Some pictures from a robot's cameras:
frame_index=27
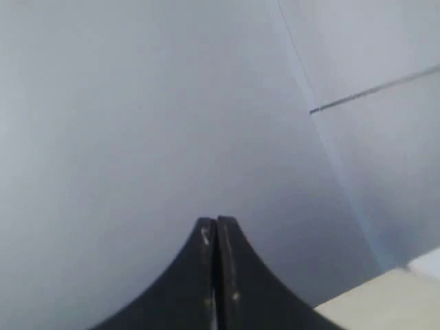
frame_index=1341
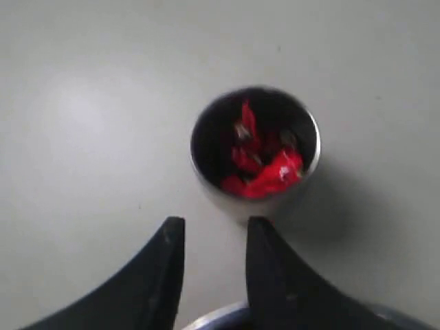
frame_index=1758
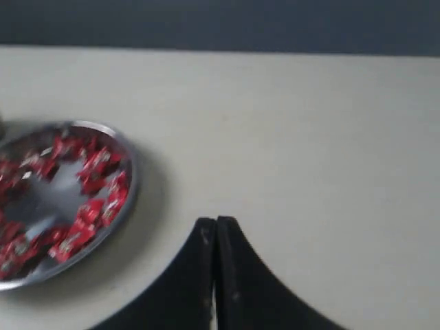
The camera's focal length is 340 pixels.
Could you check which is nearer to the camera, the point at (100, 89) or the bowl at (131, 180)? the bowl at (131, 180)
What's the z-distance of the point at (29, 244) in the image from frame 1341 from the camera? about 246 millimetres
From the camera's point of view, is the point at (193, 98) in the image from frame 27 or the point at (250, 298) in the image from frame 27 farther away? the point at (193, 98) in the image from frame 27
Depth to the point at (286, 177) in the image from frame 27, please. about 680 millimetres
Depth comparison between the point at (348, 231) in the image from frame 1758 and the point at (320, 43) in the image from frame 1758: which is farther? the point at (320, 43) in the image from frame 1758
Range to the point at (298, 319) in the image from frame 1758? about 62 millimetres
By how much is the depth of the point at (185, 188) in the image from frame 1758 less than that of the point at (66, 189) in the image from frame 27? 182 millimetres
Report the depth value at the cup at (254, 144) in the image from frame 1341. about 189 millimetres
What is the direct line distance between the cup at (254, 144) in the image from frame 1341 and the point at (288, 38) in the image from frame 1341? about 128 millimetres
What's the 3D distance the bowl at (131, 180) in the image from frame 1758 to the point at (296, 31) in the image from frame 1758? about 438 millimetres
